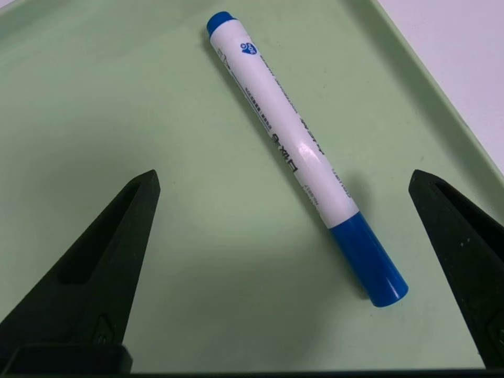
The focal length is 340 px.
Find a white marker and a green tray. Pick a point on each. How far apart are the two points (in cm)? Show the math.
White marker: pixel (291, 142), depth ≈ 14.4 cm
Green tray: pixel (29, 105), depth ≈ 16.2 cm
Difference across the image ≈ 12.6 cm
Depth difference = 16.2 - 14.4 = 1.8 cm
Straight-line distance = √(difference across the image² + depth difference²) = √(12.6² + 1.8²) = 12.7 cm
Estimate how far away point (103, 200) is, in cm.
15.6
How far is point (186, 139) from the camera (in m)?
0.16
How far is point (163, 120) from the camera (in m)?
0.16
